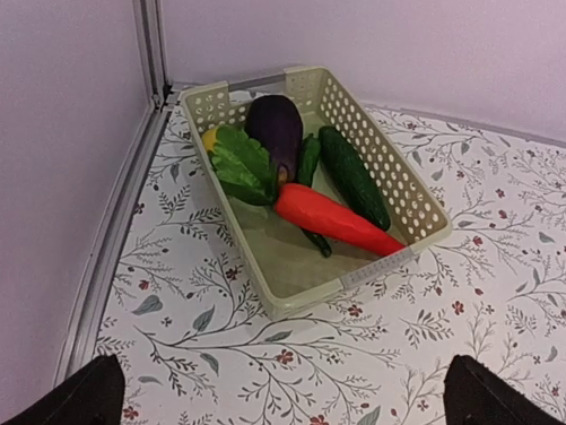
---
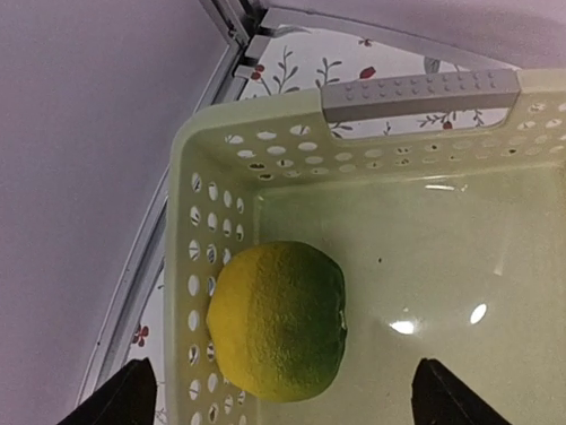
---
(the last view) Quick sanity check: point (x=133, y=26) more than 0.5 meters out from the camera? nope
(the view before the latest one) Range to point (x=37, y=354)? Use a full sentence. The range from the camera to point (x=37, y=354) is 0.317 meters.
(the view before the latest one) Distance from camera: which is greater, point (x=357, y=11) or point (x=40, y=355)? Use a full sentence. Of point (x=357, y=11) and point (x=40, y=355), the camera is farther from point (x=357, y=11).
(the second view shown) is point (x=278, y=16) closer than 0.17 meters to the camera nope
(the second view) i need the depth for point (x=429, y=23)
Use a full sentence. Point (x=429, y=23) has a depth from the camera of 0.222 meters.
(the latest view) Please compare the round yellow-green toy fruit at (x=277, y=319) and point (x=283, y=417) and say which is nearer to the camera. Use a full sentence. Depth-wise, of the round yellow-green toy fruit at (x=277, y=319) and point (x=283, y=417), the nearer is the round yellow-green toy fruit at (x=277, y=319).
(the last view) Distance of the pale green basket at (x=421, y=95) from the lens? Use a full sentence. The z-distance from the camera to the pale green basket at (x=421, y=95) is 0.134 meters.
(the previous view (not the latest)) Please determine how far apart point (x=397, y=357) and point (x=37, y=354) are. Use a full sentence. The actual distance between point (x=397, y=357) and point (x=37, y=354) is close to 0.370 meters.
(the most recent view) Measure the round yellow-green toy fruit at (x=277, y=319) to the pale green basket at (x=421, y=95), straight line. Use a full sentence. The actual distance between the round yellow-green toy fruit at (x=277, y=319) and the pale green basket at (x=421, y=95) is close to 0.101 meters.
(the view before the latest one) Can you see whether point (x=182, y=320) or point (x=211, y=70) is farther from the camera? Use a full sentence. Between point (x=182, y=320) and point (x=211, y=70), the object deeper in the scene is point (x=211, y=70).
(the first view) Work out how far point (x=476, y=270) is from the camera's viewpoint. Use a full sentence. The distance between the lens and point (x=476, y=270) is 0.442 meters.
